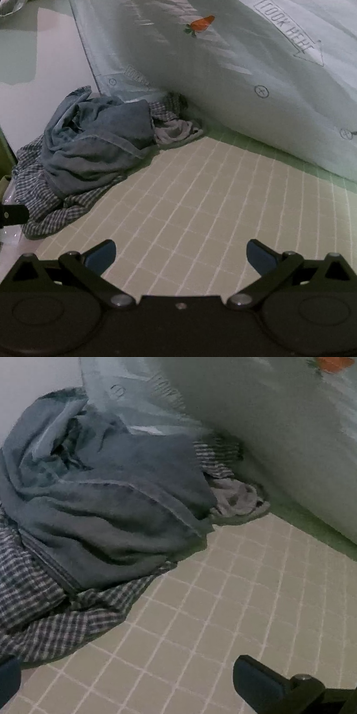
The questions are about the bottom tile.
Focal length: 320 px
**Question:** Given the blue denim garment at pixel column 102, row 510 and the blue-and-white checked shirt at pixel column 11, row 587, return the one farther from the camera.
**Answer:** Probably the blue denim garment.

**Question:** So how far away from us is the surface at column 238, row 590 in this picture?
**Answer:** Its depth is about 43.9 cm.

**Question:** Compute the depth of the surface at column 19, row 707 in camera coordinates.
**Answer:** Looks like 26.5 cm.

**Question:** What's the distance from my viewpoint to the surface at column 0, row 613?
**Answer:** 32.1 cm.

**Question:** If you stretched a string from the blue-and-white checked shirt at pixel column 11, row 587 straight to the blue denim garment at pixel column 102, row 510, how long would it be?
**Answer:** Roughly 15.3 cm.

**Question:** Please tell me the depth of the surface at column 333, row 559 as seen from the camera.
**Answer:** Looks like 53.1 cm.

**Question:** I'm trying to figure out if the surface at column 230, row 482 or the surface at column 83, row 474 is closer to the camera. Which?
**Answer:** The closer one is the surface at column 83, row 474.

